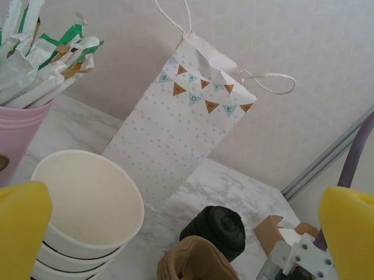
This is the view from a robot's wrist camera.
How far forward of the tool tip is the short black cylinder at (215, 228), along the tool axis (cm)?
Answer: 20.2 cm
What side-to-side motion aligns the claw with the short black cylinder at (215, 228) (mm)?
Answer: right 47 mm
